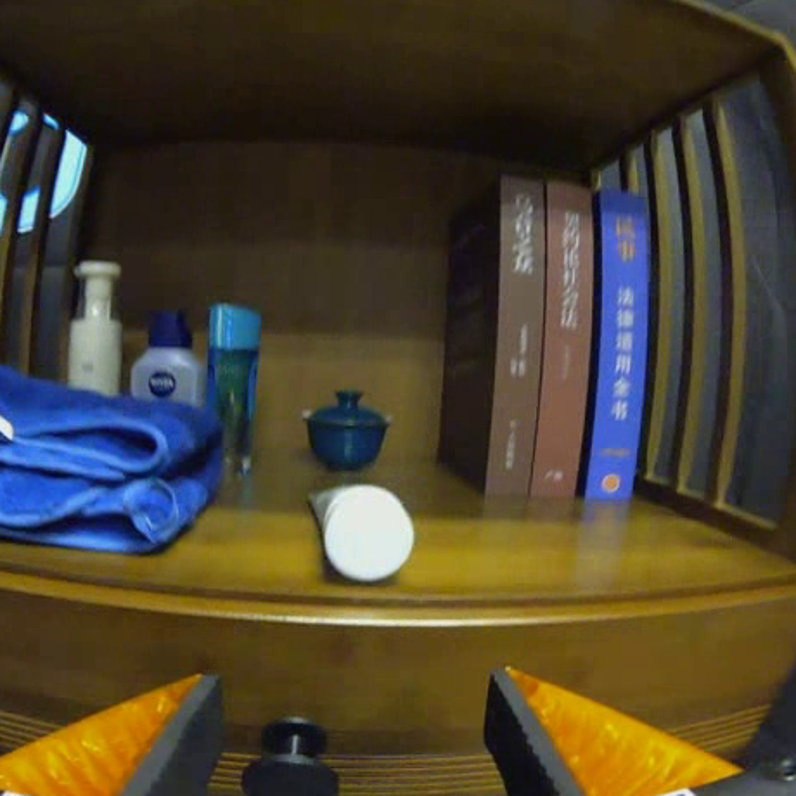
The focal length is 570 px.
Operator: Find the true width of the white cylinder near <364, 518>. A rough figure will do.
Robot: 36 millimetres, roughly.
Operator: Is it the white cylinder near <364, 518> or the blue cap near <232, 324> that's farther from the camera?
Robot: The blue cap lies farther out.
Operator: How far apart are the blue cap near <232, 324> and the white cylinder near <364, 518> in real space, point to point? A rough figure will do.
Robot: They're about 235 millimetres apart.
